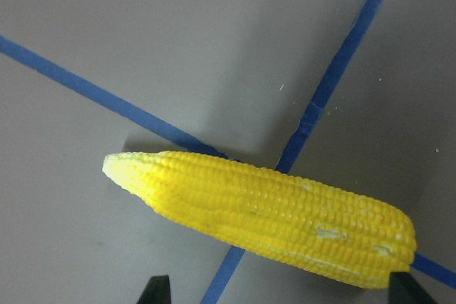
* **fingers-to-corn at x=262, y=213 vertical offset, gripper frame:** Up 2 cm
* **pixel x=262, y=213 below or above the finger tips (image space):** Above
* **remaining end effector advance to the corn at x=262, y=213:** 3 cm
